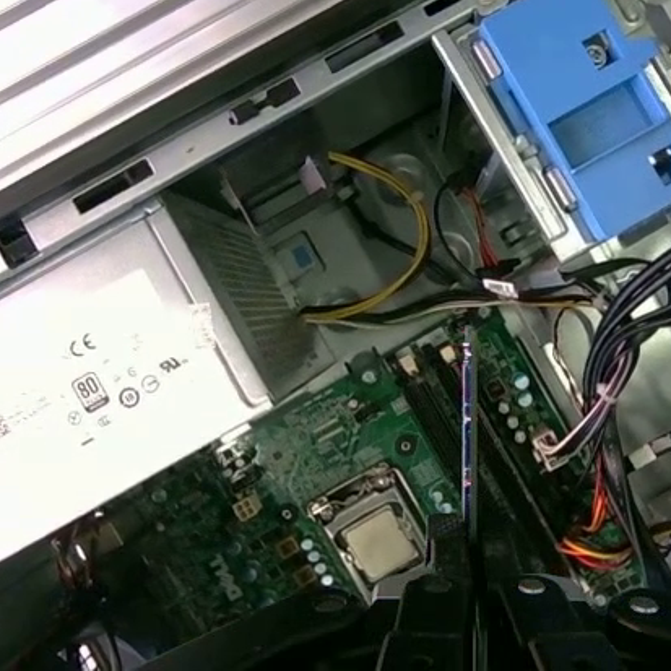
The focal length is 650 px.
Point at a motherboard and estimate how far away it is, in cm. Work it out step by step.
Location: (322, 496)
Opposite edges: (114, 517), (531, 441)
Apparent size = sqrt((531 - 114)**2 + (517 - 441)**2) = 424 px
Physical size ~ 22.3 cm
Distance from the camera = focal length * physical size / apparent size = 650 * 22.3 / 424 = 34.2 cm
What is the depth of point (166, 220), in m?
0.212
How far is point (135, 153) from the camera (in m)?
0.203
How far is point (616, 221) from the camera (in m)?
0.203
